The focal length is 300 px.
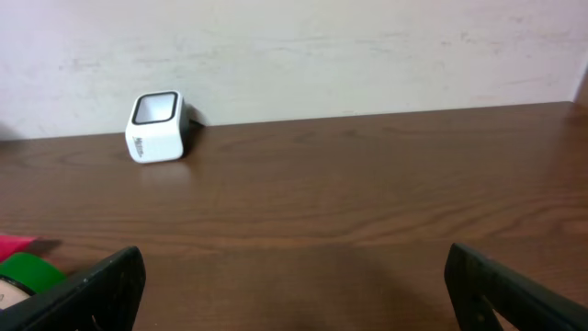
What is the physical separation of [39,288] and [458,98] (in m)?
0.665

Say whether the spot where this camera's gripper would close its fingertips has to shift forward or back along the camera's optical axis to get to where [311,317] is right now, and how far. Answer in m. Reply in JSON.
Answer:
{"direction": "forward", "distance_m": 0.154}

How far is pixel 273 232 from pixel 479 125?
0.419 m

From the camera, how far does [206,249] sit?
32.5 centimetres

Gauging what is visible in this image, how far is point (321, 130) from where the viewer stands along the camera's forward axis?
0.554 m

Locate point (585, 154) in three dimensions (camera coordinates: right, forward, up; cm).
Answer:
(41.6, 41.8, 1.3)

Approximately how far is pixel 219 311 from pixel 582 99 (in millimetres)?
736

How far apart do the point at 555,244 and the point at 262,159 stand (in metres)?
0.372

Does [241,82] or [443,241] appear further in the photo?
[241,82]

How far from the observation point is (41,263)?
251 mm

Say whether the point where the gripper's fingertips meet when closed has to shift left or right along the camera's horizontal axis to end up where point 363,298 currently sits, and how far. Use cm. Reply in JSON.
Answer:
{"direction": "right", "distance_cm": 6.3}

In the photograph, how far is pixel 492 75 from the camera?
55.2 cm

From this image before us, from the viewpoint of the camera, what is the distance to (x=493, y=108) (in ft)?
1.879

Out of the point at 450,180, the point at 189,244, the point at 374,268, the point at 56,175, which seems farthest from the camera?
the point at 56,175

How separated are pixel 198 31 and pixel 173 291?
0.428 meters

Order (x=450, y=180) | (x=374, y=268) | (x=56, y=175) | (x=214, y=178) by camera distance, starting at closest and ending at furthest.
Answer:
(x=374, y=268), (x=450, y=180), (x=214, y=178), (x=56, y=175)

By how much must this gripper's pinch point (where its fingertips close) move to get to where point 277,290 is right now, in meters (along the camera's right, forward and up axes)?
(-0.013, 0.179, -0.081)

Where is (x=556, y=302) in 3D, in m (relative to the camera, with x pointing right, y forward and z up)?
(0.056, 0.063, -0.029)

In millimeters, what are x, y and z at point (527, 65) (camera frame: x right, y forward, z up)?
(435, 543, 181)

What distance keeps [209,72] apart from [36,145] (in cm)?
39.9

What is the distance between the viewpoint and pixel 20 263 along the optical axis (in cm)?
24.5

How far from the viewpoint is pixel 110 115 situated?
1.985ft

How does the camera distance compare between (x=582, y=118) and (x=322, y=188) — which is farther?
(x=582, y=118)

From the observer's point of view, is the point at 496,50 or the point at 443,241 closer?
the point at 443,241

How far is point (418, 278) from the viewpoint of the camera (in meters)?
0.272

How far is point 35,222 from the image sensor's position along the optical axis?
0.390m

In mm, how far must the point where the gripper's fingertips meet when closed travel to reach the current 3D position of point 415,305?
205
